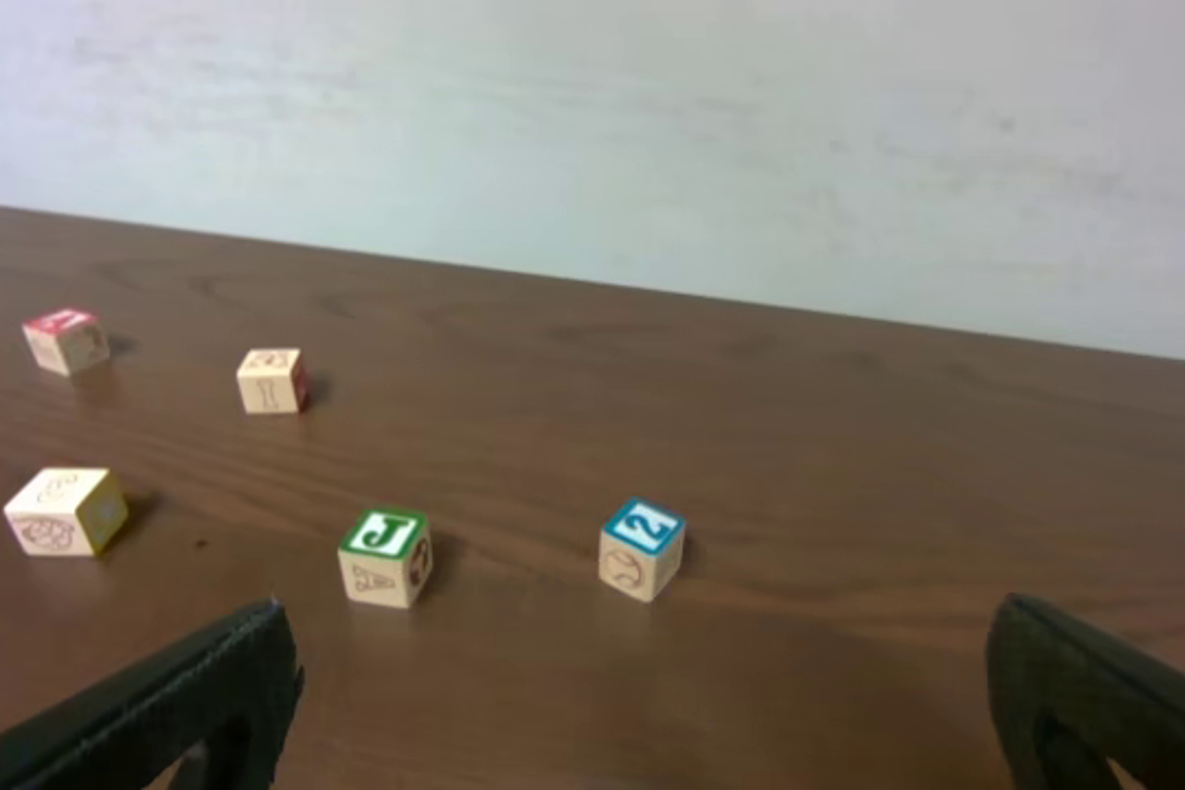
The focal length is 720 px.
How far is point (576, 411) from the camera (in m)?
0.459
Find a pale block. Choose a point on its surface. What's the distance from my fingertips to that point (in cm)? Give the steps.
Where the fingertips would meet: pixel (628, 653), depth ≈ 9.5 cm
Pale block: pixel (385, 549), depth ≈ 30.5 cm
Forward = object depth − fingertip depth = 30.5 − 9.5 = 21.0 cm
Right of the fingertips ≈ -10.5 cm
Down from the fingertips ≈ 3.3 cm
Straight-line distance = √(forward² + right² + down²) = √(21.0² + (-10.5)² + 3.3²) = 23.7 cm
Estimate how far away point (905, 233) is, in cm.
59.1
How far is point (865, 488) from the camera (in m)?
0.413
